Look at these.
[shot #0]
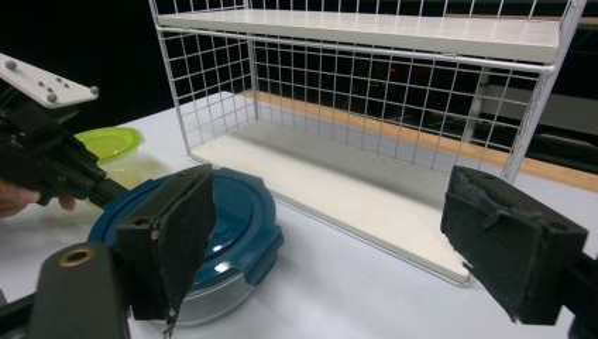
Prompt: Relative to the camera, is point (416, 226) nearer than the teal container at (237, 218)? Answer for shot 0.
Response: No.

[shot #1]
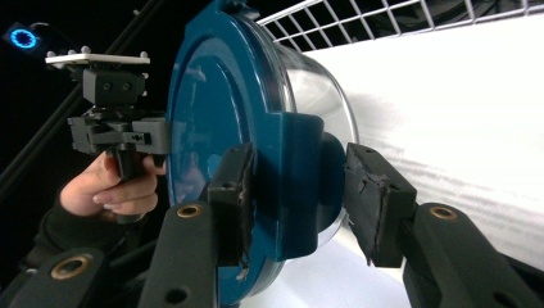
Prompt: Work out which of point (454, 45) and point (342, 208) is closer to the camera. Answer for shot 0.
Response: point (454, 45)

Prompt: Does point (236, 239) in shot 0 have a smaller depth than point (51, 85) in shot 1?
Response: Yes.

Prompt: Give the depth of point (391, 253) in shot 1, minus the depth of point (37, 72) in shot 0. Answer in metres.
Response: -0.173

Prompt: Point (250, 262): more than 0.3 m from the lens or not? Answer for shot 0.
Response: No.

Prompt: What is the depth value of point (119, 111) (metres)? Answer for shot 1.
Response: 0.253

